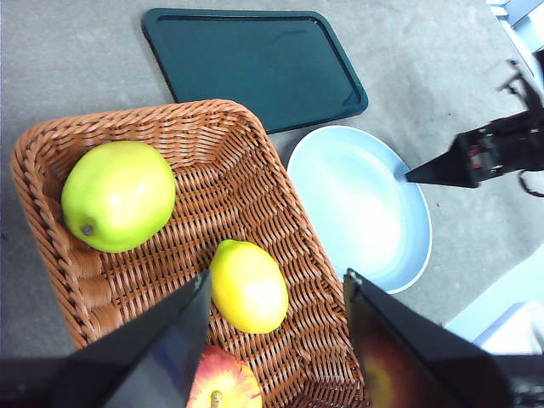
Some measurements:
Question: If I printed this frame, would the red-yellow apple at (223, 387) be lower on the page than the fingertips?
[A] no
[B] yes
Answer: B

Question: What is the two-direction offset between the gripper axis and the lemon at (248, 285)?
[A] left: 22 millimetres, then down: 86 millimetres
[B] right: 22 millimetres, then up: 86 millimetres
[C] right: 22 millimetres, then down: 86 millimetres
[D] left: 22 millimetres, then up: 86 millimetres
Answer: A

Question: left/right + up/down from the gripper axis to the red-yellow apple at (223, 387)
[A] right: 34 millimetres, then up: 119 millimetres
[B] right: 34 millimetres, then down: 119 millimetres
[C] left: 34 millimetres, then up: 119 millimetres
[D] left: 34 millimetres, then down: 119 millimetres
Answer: D

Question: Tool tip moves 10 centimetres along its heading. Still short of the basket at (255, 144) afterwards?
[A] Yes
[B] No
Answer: A

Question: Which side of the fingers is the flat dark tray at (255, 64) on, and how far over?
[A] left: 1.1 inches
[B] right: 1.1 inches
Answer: A

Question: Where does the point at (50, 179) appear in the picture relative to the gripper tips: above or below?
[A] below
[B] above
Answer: B

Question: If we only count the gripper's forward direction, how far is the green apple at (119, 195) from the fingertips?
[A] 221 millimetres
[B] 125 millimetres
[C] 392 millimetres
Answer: B

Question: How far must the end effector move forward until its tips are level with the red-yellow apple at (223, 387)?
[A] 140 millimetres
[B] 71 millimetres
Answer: B

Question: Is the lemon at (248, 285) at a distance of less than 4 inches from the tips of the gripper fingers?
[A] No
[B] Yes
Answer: A

